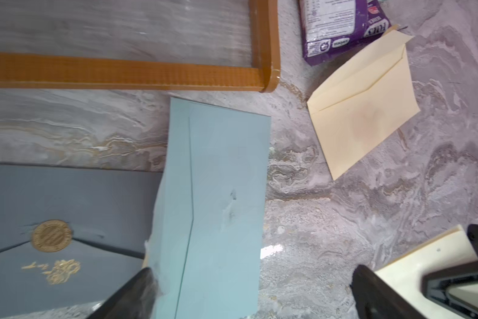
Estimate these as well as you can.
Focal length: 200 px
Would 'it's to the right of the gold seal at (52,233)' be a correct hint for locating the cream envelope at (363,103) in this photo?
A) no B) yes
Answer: B) yes
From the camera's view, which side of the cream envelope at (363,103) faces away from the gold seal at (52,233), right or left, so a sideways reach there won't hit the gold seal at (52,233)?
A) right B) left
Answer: A) right
